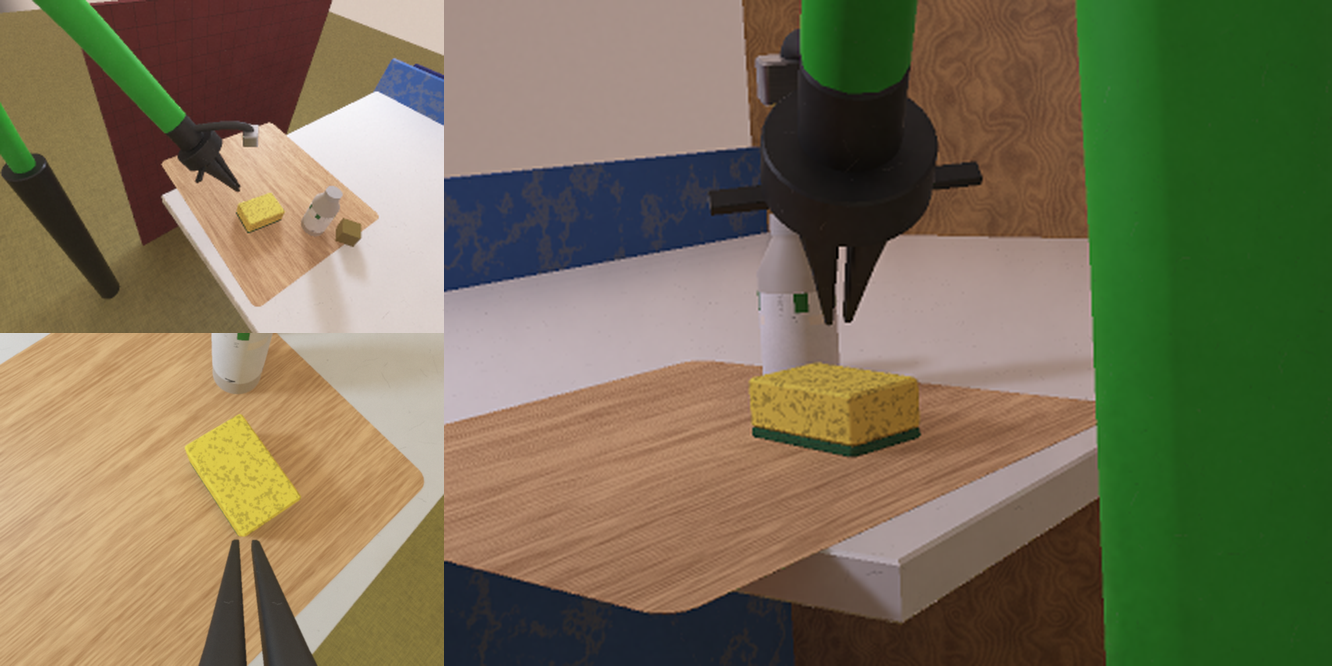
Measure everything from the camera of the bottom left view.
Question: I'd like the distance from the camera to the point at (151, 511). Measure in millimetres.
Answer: 193

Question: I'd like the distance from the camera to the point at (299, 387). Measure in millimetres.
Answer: 219

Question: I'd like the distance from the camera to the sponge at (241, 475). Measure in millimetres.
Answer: 164

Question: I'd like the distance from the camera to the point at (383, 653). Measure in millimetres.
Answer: 934

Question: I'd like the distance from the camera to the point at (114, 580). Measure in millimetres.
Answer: 182

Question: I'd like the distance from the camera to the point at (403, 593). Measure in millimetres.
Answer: 980

